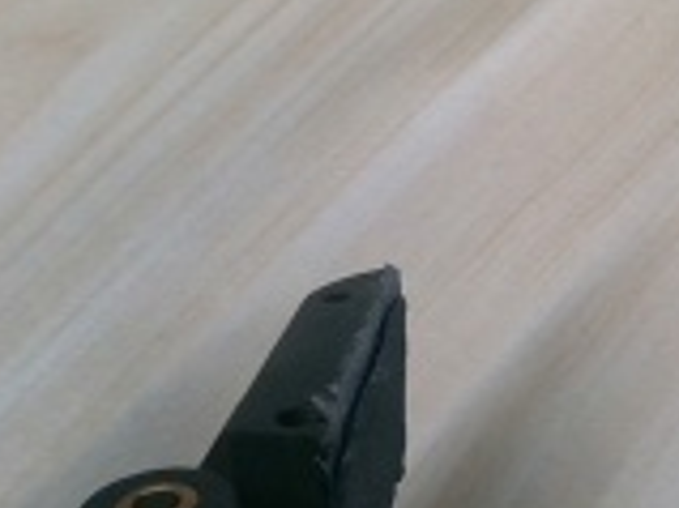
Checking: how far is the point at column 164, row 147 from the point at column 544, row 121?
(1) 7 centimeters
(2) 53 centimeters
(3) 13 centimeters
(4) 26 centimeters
(1) 7 centimeters
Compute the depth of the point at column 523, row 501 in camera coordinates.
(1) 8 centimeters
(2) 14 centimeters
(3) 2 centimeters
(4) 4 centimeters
(2) 14 centimeters
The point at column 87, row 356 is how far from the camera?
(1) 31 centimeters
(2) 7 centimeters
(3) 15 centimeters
(3) 15 centimeters
